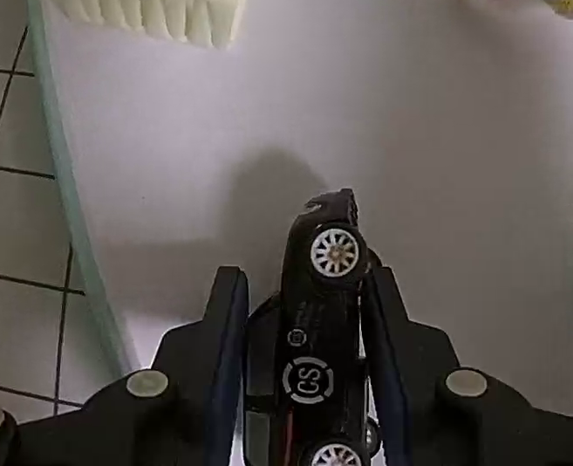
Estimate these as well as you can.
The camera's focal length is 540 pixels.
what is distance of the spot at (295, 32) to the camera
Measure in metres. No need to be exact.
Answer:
Approximately 0.15 m.
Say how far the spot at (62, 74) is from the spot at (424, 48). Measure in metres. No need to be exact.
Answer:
It's about 0.11 m.
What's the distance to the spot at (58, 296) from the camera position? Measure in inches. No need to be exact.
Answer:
5 in from the camera.
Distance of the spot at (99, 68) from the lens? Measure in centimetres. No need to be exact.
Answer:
It's roughly 14 cm from the lens.
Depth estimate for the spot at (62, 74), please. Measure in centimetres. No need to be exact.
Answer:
I'd say 14 cm.
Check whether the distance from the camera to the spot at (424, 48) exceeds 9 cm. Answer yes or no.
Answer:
Yes
